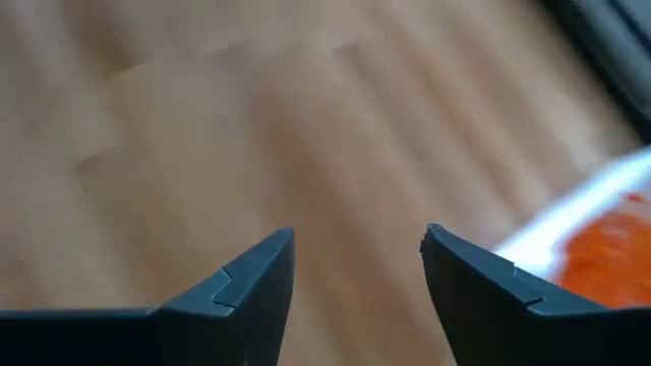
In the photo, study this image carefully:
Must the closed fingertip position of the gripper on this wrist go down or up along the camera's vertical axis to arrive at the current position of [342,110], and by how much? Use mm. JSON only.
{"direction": "up", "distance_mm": 76}

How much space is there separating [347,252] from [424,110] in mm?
130

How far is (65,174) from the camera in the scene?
230 mm

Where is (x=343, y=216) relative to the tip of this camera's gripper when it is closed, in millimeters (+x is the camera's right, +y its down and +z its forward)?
(-2, 5, 136)

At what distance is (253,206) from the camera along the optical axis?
23.9 centimetres

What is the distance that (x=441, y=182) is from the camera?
0.257 metres

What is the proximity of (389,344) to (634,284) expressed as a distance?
18.7 centimetres

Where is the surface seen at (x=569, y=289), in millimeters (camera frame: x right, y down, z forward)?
(175, 78, 240)

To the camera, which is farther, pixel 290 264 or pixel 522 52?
pixel 522 52

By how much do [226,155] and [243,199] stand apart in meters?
0.036

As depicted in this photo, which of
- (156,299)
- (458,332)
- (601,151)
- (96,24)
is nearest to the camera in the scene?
(458,332)

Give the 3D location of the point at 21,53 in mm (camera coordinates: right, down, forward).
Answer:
(-230, -97, 242)

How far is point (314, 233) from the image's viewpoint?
240 millimetres

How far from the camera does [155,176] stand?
23.6cm

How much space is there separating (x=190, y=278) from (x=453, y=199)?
0.201 m

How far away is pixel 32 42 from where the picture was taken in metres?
0.244

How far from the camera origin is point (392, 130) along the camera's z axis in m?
0.261

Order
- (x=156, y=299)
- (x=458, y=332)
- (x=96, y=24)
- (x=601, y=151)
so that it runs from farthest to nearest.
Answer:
(x=601, y=151) > (x=96, y=24) > (x=156, y=299) > (x=458, y=332)

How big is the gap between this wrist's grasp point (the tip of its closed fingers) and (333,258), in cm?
13.4

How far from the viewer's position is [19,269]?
216mm

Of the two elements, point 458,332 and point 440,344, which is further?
point 440,344

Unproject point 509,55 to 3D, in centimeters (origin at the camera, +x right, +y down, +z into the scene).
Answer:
(15.4, -11.1, 28.3)

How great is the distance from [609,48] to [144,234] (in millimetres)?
397

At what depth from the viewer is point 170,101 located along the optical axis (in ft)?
0.811

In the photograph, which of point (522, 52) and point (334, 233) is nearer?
point (334, 233)

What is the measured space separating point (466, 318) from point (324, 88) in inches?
8.51

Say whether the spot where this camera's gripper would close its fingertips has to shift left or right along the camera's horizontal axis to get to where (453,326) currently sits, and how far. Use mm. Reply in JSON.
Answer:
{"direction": "right", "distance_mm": 20}
